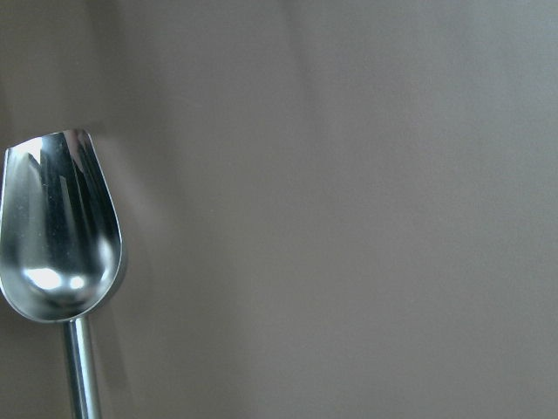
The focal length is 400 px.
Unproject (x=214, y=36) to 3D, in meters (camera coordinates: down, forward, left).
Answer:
(-0.137, 0.321, 0.052)

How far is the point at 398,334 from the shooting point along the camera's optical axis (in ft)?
1.07

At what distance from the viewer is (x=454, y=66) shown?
314mm

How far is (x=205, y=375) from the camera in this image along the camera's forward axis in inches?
13.17

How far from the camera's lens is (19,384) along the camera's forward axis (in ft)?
1.12

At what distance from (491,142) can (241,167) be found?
0.20 meters

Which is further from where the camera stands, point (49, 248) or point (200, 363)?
point (200, 363)

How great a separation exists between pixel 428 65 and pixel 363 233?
0.463 ft

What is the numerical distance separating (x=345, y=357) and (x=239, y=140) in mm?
196

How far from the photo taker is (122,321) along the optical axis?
1.102 feet

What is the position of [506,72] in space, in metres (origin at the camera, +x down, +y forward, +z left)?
(-0.106, 0.312, -0.176)

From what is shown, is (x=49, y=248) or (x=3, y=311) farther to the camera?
(x=3, y=311)

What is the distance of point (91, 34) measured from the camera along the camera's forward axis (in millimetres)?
326

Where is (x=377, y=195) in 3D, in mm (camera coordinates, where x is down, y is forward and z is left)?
(-10, 321, -78)

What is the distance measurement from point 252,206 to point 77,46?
193 mm

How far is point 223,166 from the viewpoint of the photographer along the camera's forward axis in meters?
0.33

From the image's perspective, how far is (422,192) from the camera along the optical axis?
1.048 ft

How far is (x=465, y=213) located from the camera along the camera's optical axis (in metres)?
0.32

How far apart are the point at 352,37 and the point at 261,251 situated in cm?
18.4
